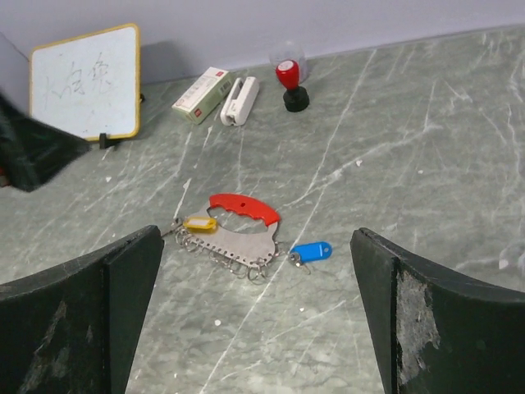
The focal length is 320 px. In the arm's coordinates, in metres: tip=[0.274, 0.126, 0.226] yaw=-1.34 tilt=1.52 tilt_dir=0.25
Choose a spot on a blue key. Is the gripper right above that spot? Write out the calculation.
Blue key: at (317, 250)
Going straight down, the gripper lands at: (339, 338)
Offset right in the image: about -0.012 m
Offset up in the image: about 0.094 m
Image right, in the arm's axes = (cos(yaw), sin(yaw)) = (cos(-1.34), sin(-1.34)) = (0.229, -0.973)
Image up, in the arm's axes = (-sin(yaw), cos(yaw)) = (0.973, 0.229)
Move = offset right * image right + offset up * image up = -0.012 * (0.229, -0.973) + 0.094 * (0.973, 0.229) = (0.089, 0.033) m
New position = tip + move = (0.274, 0.126) + (0.089, 0.033) = (0.363, 0.159) m
Length of the move = sqrt(0.089^2 + 0.033^2) = 0.095 m
Lined up (within 0.02 m)? 0.095 >= 0.02, so no
